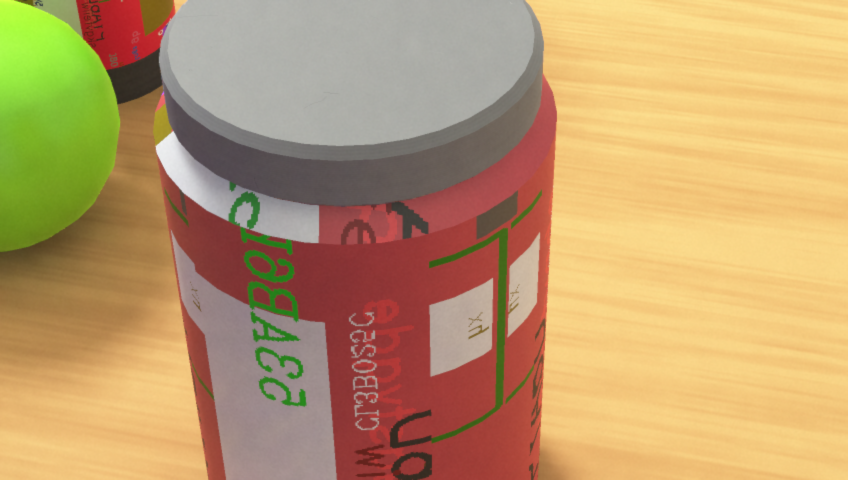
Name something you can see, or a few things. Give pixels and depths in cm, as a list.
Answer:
- jar [360,234]: 30.5 cm

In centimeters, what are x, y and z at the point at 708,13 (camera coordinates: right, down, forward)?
(10.5, -8.4, 58.2)

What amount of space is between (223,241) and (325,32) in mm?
48

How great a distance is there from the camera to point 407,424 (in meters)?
0.341

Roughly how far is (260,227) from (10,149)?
15.9cm

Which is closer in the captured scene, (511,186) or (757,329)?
(511,186)

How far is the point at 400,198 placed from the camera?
304 millimetres

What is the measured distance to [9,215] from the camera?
1.481 ft

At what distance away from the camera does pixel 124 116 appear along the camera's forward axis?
53.8 cm

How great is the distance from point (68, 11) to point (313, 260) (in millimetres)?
242

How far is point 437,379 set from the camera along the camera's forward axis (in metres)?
0.335

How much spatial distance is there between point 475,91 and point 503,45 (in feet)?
0.056

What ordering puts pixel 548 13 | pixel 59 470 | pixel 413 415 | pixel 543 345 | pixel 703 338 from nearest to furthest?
pixel 413 415 → pixel 543 345 → pixel 59 470 → pixel 703 338 → pixel 548 13

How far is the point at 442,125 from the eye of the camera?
0.986 ft

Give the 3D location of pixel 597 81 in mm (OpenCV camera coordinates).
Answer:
(61, -55, 550)

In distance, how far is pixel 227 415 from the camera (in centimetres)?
35.6

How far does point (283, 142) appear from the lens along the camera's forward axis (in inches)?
11.72

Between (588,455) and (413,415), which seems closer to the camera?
(413,415)
